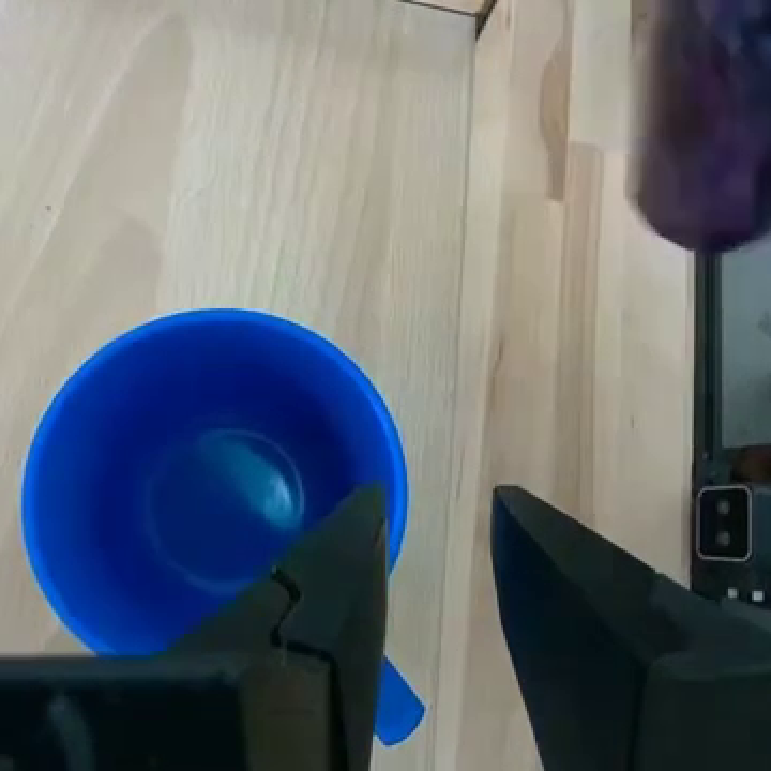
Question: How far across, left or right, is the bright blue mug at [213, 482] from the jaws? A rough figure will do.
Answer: Measured sideways from the fingers, the position of the bright blue mug at [213, 482] is 7 cm left.

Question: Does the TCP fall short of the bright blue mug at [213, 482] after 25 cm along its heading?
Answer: Nope.

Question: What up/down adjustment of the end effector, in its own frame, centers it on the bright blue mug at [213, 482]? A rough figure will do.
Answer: The TCP, moving up or down in the gripper's own frame to center on the bright blue mug at [213, 482], needs to go 6 cm down.

